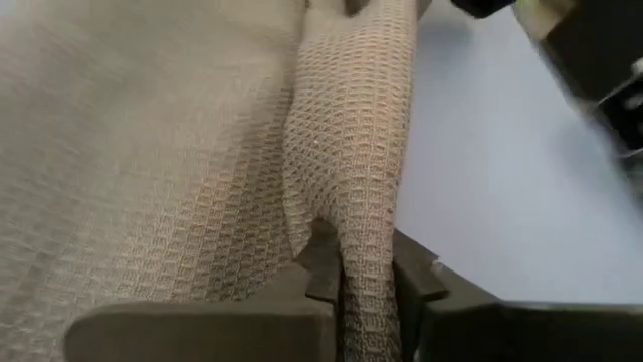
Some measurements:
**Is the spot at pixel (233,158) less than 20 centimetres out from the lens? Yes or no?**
Yes

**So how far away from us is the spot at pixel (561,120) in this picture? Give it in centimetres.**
Approximately 20.9 centimetres

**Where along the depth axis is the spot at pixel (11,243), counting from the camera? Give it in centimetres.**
Approximately 9.9 centimetres

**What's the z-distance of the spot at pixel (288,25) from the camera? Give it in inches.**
Approximately 7.2 inches

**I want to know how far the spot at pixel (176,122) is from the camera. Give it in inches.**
Approximately 5.4 inches

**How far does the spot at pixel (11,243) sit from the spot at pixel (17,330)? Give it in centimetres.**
Approximately 2.6 centimetres

